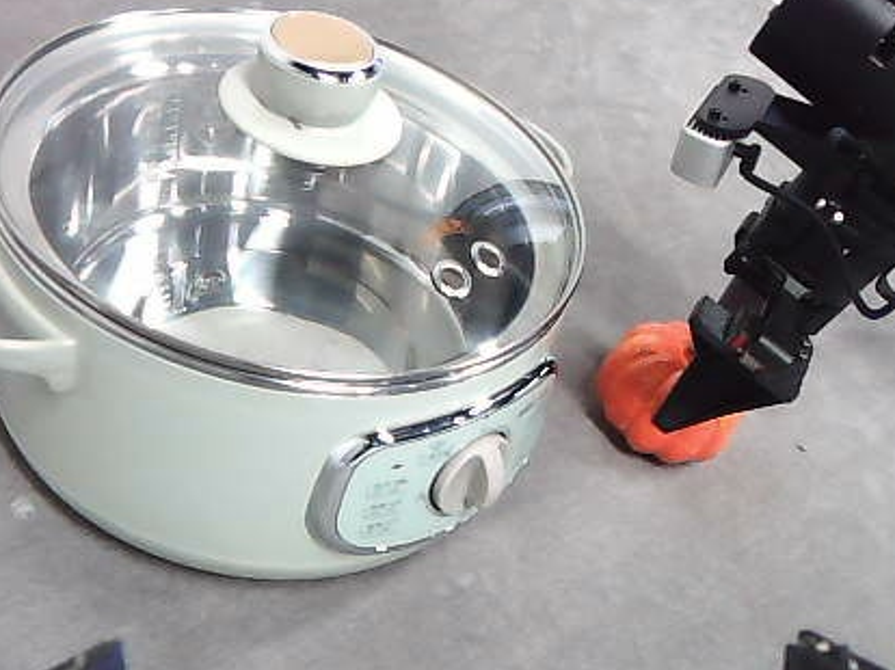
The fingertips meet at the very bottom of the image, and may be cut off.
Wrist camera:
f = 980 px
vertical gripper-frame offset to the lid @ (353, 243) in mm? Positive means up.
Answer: +5
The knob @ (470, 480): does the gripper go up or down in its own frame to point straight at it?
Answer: down
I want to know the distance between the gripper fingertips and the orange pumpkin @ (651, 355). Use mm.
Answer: 409
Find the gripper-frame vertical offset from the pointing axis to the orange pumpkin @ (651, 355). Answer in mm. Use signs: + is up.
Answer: -53
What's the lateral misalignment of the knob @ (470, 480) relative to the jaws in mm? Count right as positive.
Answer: +4
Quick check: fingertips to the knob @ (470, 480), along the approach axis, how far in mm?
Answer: 246
